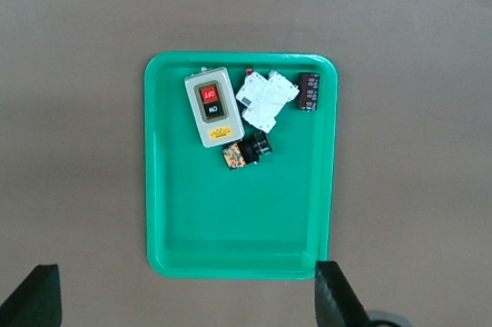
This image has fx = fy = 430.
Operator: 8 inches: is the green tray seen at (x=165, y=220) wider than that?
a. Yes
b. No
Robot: a
